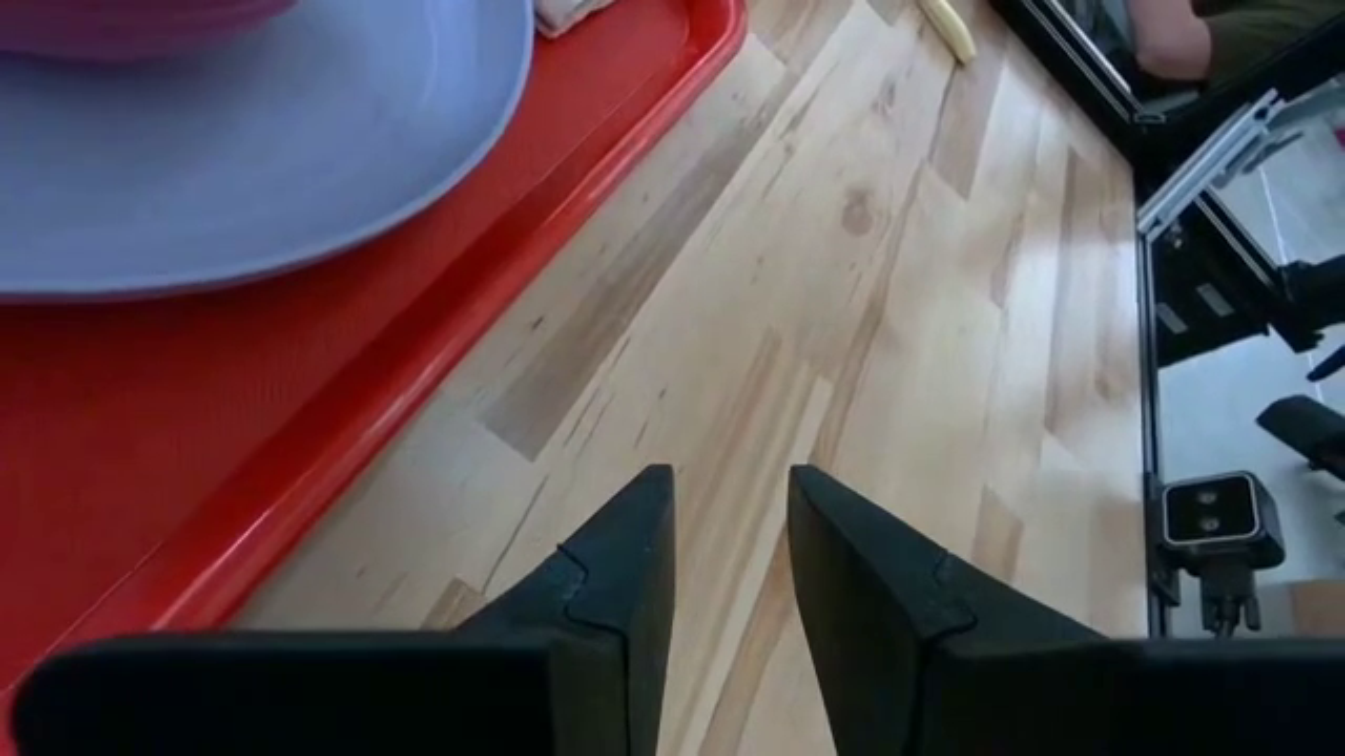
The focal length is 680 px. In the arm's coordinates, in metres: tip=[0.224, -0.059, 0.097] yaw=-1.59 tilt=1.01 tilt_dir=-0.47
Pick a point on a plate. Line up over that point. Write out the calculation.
Plate: pixel (213, 166)
Going straight down, the gripper lands at: (499, 610)
Error right in the picture ≈ -0.098 m
Error up in the picture ≈ 0.104 m
Picture right, in the arm's axes = (cos(yaw), sin(yaw)) = (cos(-1.59), sin(-1.59)) = (-0.019, -1.000)
Picture up, in the arm's axes = (-sin(yaw), cos(yaw)) = (1.000, -0.019)
Move = error right × picture right + error up × picture up = -0.098 × (-0.019, -1.000) + 0.104 × (1.000, -0.019) = (0.106, 0.096) m
New position = tip + move = (0.224, -0.059) + (0.106, 0.096) = (0.330, 0.037) m
Distance to move = √(0.106² + 0.096²) = 0.143 m
Lined up before the move (within 0.02 m)? 0.143 ≥ 0.02, so no
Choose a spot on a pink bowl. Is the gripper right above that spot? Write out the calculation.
Pink bowl: pixel (53, 32)
Going straight down, the gripper lands at: (499, 610)
Error right in the picture ≈ -0.123 m
Error up in the picture ≈ 0.090 m
Picture right, in the arm's axes = (cos(yaw), sin(yaw)) = (cos(-1.59), sin(-1.59)) = (-0.019, -1.000)
Picture up, in the arm's axes = (-sin(yaw), cos(yaw)) = (1.000, -0.019)
Move = error right × picture right + error up × picture up = -0.123 × (-0.019, -1.000) + 0.090 × (1.000, -0.019) = (0.092, 0.121) m
New position = tip + move = (0.224, -0.059) + (0.092, 0.121) = (0.316, 0.062) m
Distance to move = √(0.092² + 0.121²) = 0.152 m
Lined up (within 0.02 m)? 0.152 ≥ 0.02, so no
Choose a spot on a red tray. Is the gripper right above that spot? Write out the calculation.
Red tray: pixel (202, 408)
Going straight down, the gripper lands at: (499, 610)
Error right in the picture ≈ -0.080 m
Error up in the picture ≈ 0.037 m
Picture right, in the arm's axes = (cos(yaw), sin(yaw)) = (cos(-1.59), sin(-1.59)) = (-0.019, -1.000)
Picture up, in the arm's axes = (-sin(yaw), cos(yaw)) = (1.000, -0.019)
Move = error right × picture right + error up × picture up = -0.080 × (-0.019, -1.000) + 0.037 × (1.000, -0.019) = (0.039, 0.079) m
New position = tip + move = (0.224, -0.059) + (0.039, 0.079) = (0.263, 0.020) m
Distance to move = √(0.039² + 0.079²) = 0.088 m
Lined up (within 0.02 m)? 0.088 ≥ 0.02, so no
